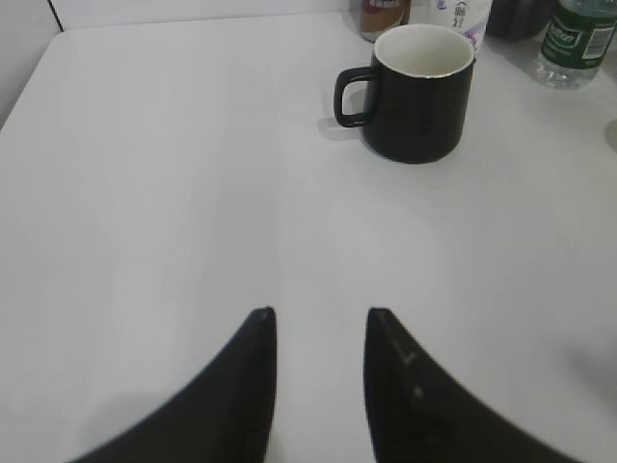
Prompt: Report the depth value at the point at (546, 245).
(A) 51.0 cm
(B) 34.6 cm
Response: B

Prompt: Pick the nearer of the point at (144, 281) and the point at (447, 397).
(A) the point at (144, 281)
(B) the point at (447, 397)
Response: B

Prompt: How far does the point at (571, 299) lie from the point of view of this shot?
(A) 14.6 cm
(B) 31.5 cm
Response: B

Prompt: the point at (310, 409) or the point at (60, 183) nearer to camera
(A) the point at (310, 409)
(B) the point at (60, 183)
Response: A

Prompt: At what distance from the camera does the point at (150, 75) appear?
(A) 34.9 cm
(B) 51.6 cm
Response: B

